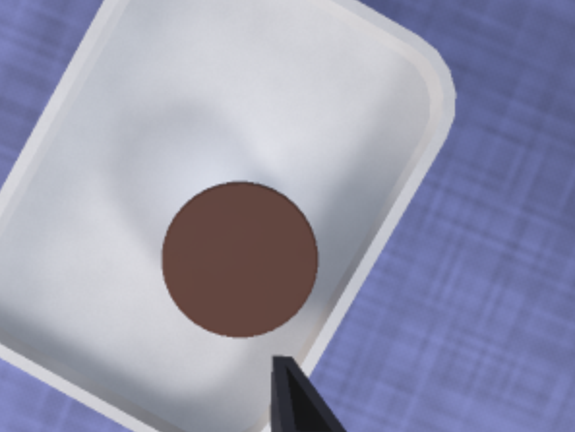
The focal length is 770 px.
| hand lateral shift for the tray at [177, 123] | Right: 0.5 centimeters. |
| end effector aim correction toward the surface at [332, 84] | Right: 6.5 centimeters, up: 3.7 centimeters. |
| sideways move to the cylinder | Right: 2.9 centimeters. |
